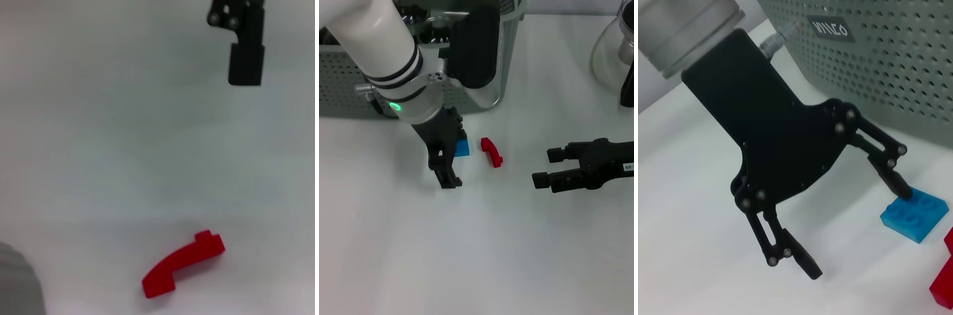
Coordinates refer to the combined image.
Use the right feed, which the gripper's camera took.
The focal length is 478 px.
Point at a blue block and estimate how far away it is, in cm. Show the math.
Pixel: (914, 211)
Endpoints: (897, 232), (929, 195)
Size in the image = sqrt((929 - 897)^2 + (232 - 195)^2) = 49 px
Real size: about 3.2 cm
Depth = focal length * real size / size in the image = 478 * 3.2 / 49 = 31.2 cm
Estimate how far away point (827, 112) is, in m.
0.27
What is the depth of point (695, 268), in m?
0.39
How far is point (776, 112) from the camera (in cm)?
25.9
